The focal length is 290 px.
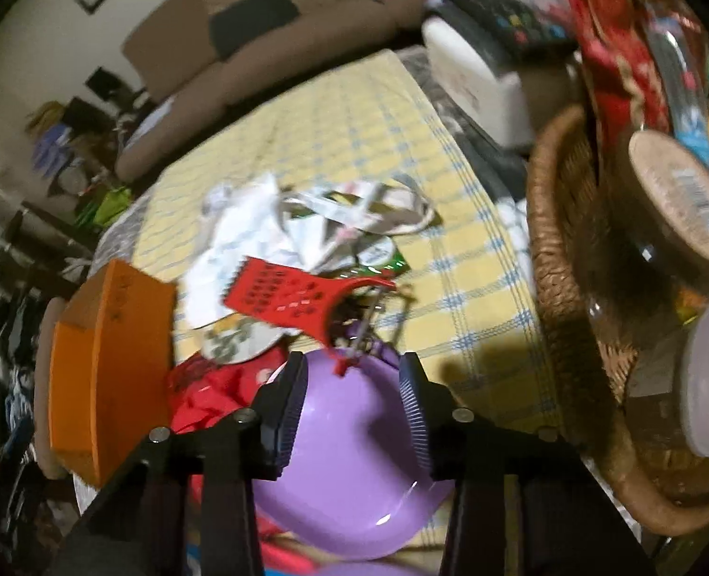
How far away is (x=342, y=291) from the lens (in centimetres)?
19.6

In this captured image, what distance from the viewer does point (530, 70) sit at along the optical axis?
0.491 ft

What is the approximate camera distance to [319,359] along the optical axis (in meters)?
0.193

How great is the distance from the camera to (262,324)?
23.8 cm

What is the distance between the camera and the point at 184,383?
25.4 cm

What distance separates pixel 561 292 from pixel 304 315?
157mm

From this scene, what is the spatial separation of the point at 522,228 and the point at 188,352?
0.353m

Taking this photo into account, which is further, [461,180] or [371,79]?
[371,79]

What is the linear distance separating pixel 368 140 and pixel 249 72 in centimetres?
79.2

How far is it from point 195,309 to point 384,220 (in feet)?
0.700

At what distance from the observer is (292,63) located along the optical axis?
73.1 centimetres

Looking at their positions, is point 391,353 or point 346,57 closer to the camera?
point 391,353

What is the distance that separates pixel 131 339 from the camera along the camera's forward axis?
0.790ft

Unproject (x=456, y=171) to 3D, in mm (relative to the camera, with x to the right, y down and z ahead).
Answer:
(97, -110, 250)

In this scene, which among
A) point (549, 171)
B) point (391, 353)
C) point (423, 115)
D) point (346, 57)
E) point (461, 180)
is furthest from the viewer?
point (346, 57)

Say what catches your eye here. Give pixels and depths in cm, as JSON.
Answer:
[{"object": "red grater", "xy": [291, 302], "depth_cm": 20.6}, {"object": "purple plate", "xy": [352, 462], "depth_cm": 17.0}]

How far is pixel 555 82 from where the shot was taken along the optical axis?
0.154m

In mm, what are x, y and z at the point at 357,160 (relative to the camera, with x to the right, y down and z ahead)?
(3, -141, 301)
